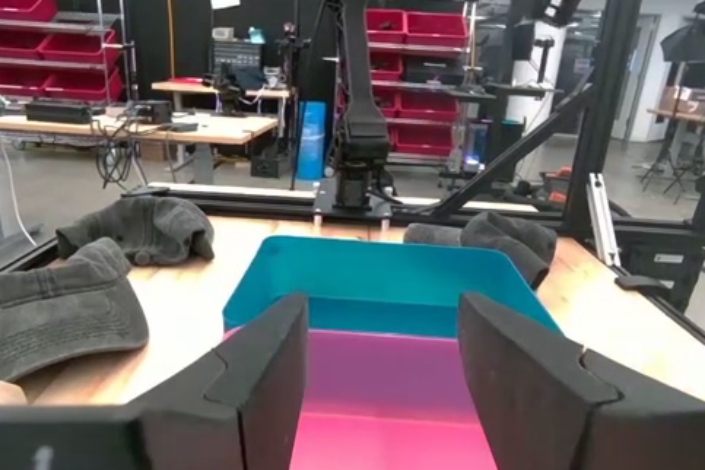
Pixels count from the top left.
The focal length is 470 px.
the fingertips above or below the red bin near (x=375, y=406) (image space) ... Above.
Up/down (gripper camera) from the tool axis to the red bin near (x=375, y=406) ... Down.
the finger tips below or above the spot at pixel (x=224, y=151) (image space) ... Below.
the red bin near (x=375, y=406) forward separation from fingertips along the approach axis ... 188 mm.
